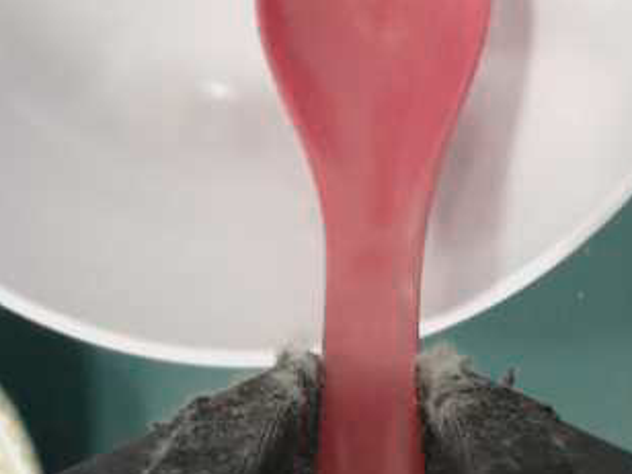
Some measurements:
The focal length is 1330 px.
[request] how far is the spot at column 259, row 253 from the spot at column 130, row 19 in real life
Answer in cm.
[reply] Around 5.5 cm, point to point.
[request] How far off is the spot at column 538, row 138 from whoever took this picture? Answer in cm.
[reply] 21.5 cm.
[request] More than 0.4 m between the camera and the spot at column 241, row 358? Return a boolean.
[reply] false
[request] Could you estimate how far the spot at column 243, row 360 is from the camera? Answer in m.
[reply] That's 0.206 m.
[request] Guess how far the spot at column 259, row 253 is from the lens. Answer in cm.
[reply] 22.5 cm from the camera.
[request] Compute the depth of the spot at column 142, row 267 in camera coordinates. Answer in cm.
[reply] The spot at column 142, row 267 sits about 22.1 cm away.
